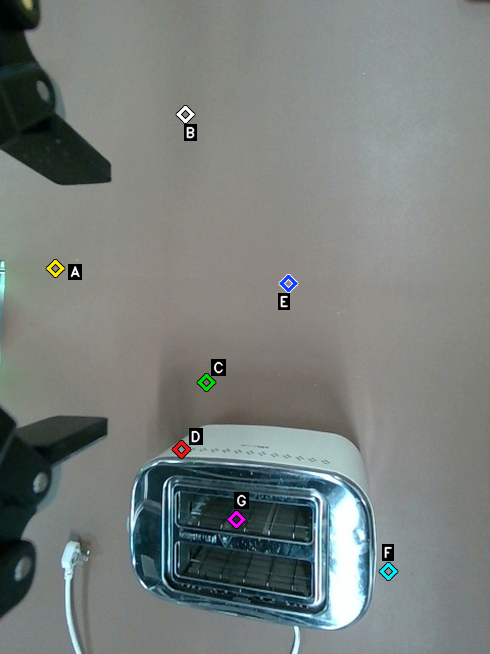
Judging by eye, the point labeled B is 59.4 cm from the camera.
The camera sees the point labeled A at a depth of 64.3 cm.
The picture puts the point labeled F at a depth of 53.1 cm.
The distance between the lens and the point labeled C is 58.6 cm.
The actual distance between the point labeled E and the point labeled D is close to 26.6 cm.
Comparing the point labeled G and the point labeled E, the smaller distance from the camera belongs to the point labeled G.
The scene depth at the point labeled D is 44.7 cm.
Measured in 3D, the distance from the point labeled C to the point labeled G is 21.4 cm.
